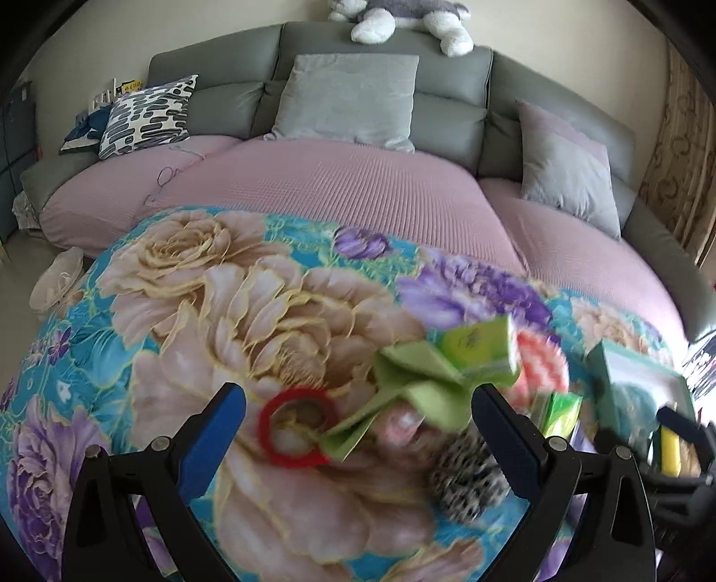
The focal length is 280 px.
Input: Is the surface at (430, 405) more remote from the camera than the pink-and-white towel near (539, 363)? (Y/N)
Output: N
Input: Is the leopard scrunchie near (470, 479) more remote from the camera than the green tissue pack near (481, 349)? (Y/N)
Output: N
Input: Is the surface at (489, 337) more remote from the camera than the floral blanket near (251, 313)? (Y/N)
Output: N
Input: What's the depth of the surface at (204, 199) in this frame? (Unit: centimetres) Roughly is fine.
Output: roughly 37 cm
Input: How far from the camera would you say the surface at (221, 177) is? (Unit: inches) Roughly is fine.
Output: roughly 17 in
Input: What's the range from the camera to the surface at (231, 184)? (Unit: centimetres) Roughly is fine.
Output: roughly 41 cm
